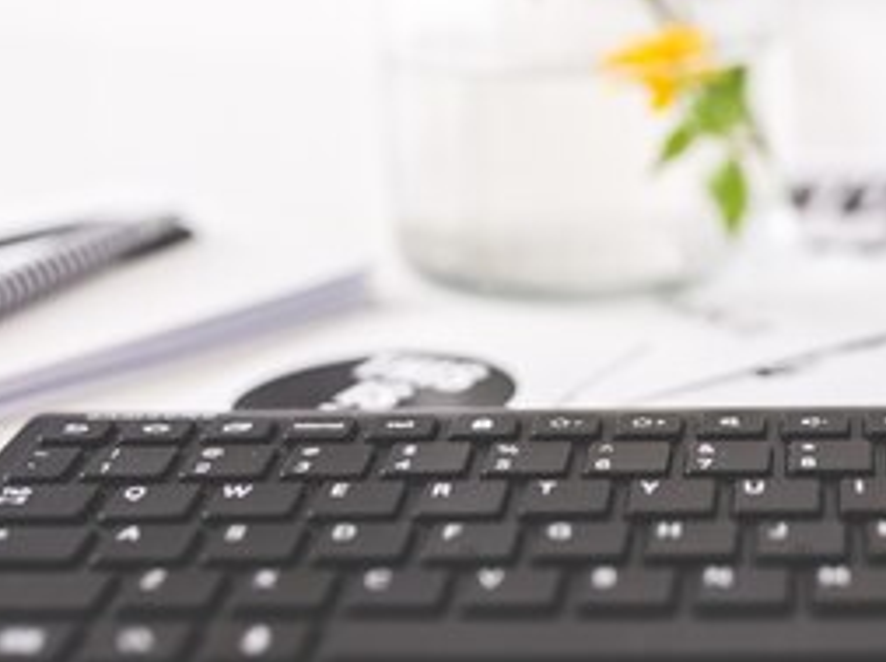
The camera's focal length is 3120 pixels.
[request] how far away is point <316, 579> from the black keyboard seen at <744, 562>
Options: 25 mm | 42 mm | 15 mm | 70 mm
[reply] 70 mm
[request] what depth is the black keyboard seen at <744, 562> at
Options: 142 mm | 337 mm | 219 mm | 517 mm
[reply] 517 mm
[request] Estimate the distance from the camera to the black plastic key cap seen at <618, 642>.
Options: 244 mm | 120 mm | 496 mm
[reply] 496 mm
